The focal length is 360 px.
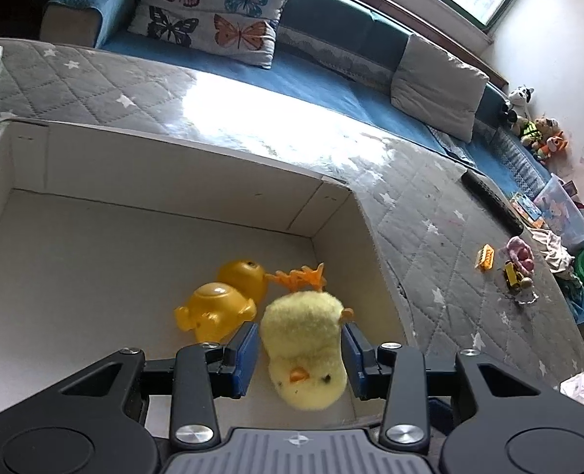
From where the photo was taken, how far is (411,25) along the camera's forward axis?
6.248ft

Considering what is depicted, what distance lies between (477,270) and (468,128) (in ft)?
5.805

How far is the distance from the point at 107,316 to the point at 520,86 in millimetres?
2849

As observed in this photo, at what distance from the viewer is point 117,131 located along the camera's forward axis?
21.1cm

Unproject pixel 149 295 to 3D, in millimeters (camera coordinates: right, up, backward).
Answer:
(-96, -39, -227)

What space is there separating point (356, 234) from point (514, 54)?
285.6 cm

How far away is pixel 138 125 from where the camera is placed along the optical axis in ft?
1.104

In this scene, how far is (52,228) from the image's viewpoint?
21.9 centimetres

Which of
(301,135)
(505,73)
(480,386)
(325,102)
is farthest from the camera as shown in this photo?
(505,73)

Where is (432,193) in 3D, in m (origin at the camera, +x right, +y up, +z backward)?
(0.212, 0.067, -0.519)

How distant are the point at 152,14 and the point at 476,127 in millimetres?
1932

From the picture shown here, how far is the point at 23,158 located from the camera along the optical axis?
198mm

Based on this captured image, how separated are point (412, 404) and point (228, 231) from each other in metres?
0.239

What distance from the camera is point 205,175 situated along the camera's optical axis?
255mm

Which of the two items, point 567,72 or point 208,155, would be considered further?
point 567,72

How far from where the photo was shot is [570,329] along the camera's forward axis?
1.573 feet

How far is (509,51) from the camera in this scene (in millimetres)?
2175

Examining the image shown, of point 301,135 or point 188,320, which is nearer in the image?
point 188,320

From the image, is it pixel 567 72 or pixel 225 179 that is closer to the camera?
pixel 225 179

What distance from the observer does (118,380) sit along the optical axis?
7.3 centimetres

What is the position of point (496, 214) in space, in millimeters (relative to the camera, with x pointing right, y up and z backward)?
(381, 43, -600)

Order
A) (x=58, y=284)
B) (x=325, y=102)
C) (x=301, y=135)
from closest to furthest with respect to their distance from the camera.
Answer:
1. (x=58, y=284)
2. (x=301, y=135)
3. (x=325, y=102)

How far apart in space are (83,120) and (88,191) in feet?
0.398
